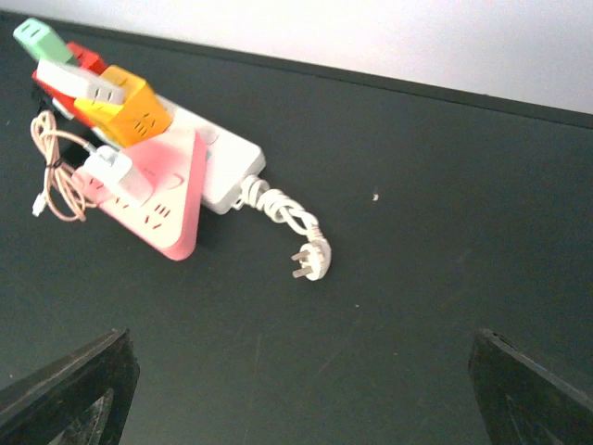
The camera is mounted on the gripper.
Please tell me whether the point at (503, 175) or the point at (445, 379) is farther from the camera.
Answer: point at (503, 175)
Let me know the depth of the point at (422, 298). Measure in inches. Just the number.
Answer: 12.5
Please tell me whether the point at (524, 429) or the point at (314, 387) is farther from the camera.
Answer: point at (314, 387)
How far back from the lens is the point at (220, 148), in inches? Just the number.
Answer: 15.2
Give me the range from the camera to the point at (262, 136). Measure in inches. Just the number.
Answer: 16.8
